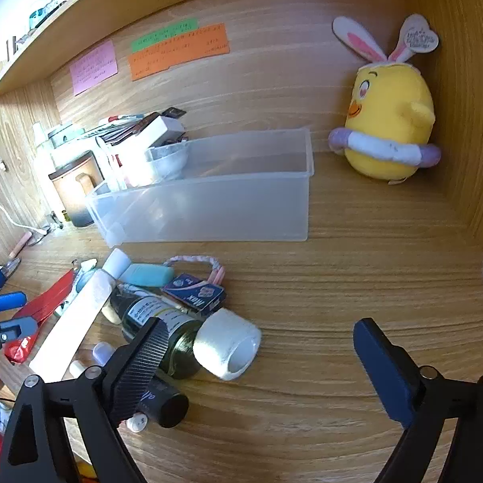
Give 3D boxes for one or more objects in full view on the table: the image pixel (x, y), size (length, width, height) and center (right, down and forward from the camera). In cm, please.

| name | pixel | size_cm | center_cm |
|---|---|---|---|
| white tape roll | [226, 343] | [3.5, 2.5, 3.8] | [-0.8, 6.6, 13.8] |

